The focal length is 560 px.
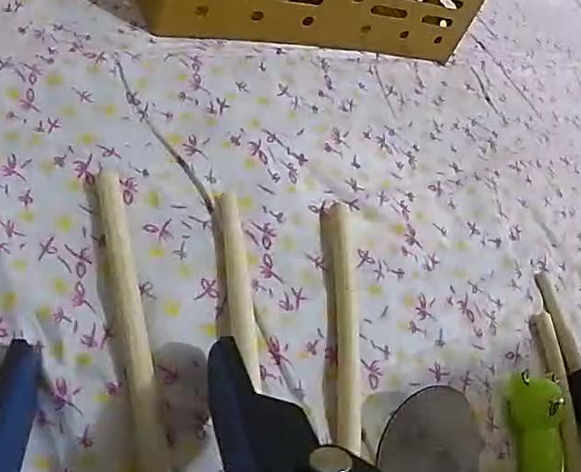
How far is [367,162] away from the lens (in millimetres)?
195

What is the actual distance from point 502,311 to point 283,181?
9.0cm

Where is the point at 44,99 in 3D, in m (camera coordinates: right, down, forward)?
(-0.071, -0.041, 0.151)

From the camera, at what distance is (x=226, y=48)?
0.197m

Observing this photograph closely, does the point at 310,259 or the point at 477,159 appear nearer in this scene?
the point at 310,259

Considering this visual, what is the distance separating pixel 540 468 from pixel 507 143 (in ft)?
0.475

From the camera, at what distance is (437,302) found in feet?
0.576

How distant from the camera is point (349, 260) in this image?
165 mm

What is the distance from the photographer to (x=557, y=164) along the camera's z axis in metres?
0.259

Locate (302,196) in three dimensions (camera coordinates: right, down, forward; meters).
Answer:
(0.004, -0.012, 0.173)

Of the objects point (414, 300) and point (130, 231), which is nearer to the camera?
point (130, 231)

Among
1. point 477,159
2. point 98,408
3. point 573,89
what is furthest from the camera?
point 573,89

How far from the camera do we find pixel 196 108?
17.4 cm

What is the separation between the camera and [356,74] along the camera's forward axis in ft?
0.726

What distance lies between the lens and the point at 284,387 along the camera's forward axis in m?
0.138

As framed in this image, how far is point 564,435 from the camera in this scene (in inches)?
6.77

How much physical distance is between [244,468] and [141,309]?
0.184 feet

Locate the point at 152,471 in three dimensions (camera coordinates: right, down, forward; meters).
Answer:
(-0.027, 0.052, 0.112)

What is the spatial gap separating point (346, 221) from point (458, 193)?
6.2cm

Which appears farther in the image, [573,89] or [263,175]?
[573,89]

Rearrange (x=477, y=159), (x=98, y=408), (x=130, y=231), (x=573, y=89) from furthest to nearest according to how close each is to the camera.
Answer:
(x=573, y=89)
(x=477, y=159)
(x=130, y=231)
(x=98, y=408)

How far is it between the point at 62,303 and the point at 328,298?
73mm

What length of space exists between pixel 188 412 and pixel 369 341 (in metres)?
0.057
